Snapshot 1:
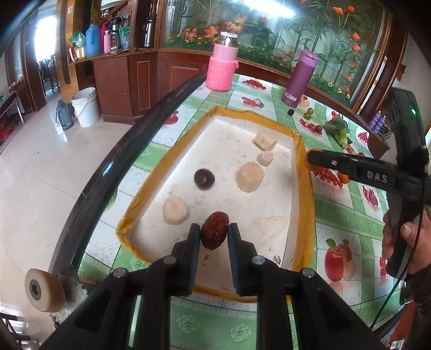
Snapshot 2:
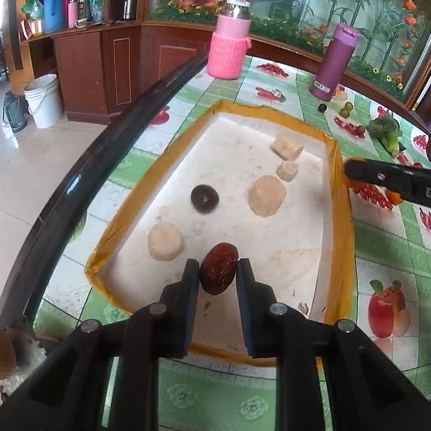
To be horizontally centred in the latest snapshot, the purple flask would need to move left.
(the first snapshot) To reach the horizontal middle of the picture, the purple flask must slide left.
